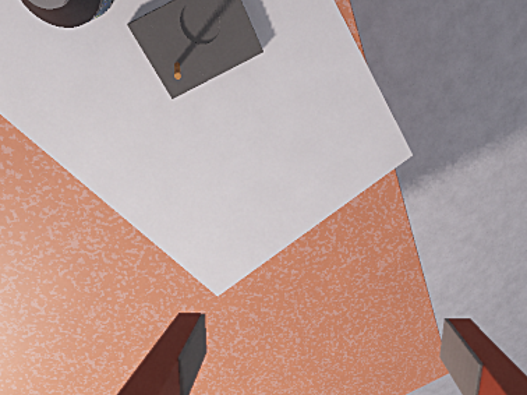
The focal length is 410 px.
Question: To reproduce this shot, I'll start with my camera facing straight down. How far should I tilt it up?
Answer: 28°

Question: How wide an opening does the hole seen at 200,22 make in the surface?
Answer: 4.0 cm

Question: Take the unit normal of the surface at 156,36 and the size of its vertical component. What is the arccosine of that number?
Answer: 0°

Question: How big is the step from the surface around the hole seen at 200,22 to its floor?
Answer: 0.3 cm

